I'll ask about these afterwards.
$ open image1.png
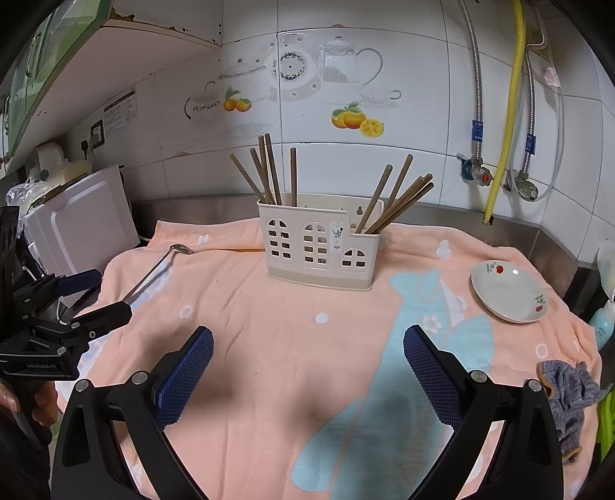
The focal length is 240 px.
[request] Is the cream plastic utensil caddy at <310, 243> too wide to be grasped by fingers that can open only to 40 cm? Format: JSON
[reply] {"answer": false}
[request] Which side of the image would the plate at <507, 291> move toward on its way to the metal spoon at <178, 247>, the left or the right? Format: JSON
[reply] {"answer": "left"}
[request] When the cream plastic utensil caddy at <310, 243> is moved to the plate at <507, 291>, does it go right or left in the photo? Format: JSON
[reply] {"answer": "right"}
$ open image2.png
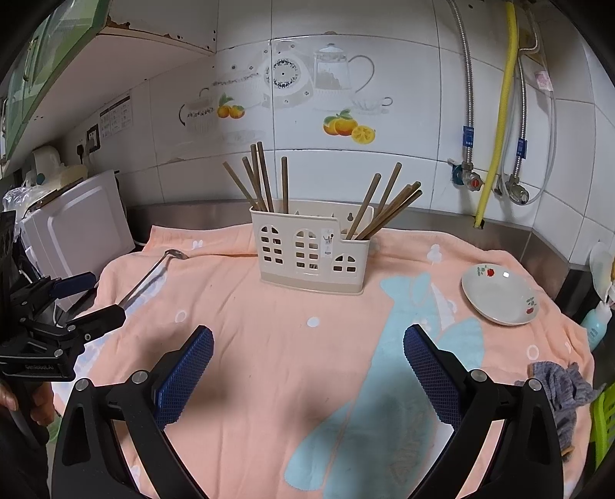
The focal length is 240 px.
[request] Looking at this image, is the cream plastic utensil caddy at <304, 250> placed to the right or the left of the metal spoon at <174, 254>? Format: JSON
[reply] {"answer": "right"}
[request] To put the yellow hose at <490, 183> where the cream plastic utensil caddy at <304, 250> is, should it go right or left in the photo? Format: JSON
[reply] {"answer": "left"}
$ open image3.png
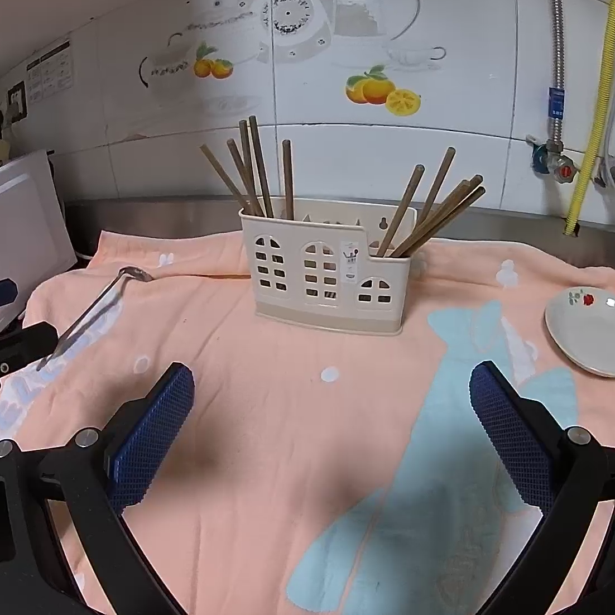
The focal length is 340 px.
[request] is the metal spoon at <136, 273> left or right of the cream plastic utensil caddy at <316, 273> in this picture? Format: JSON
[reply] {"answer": "left"}
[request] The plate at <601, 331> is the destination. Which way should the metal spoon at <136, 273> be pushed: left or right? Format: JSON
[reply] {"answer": "right"}
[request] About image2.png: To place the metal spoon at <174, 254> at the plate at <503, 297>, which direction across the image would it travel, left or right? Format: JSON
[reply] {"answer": "right"}
